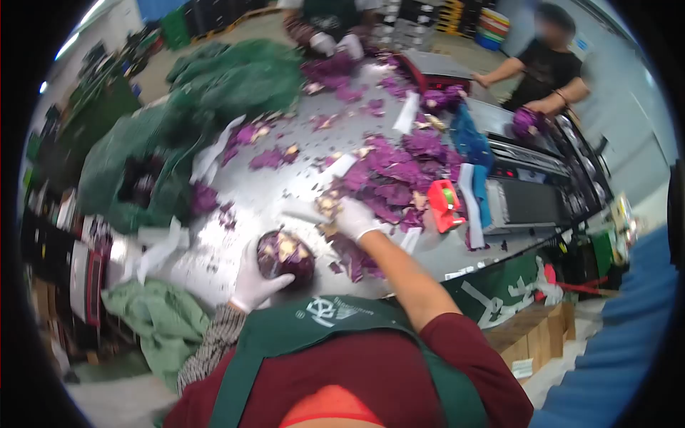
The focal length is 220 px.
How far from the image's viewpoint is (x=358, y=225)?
17.83 inches

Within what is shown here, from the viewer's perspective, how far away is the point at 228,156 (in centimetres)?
60.1

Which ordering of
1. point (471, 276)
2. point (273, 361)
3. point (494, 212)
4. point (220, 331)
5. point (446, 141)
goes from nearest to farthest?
point (273, 361) < point (220, 331) < point (494, 212) < point (446, 141) < point (471, 276)

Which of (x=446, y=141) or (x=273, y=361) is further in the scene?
(x=446, y=141)

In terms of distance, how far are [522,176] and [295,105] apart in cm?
81.0

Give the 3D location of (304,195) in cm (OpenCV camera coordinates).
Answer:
(-12.4, -5.4, 57.9)

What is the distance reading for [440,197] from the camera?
1.780ft

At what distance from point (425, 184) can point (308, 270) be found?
398 millimetres

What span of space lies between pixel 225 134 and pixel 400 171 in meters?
0.571

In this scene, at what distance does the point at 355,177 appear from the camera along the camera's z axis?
0.592 meters

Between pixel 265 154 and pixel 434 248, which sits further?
pixel 265 154

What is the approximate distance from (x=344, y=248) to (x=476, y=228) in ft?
1.254

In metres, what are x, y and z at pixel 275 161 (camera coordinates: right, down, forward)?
(-0.223, -0.159, 0.608)

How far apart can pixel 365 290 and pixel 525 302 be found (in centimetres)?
175.8

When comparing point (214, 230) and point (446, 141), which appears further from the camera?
point (446, 141)

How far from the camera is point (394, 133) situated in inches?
26.97

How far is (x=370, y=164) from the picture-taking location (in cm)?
62.1

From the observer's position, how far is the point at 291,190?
0.585m

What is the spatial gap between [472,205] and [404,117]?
1.260ft

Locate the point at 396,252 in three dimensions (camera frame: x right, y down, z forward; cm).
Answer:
(8.0, 6.5, 37.5)

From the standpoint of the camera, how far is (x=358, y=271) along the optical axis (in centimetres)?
50.8

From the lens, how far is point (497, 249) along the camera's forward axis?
0.565 meters

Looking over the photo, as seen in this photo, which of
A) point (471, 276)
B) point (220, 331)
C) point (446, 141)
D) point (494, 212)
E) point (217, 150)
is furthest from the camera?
point (471, 276)
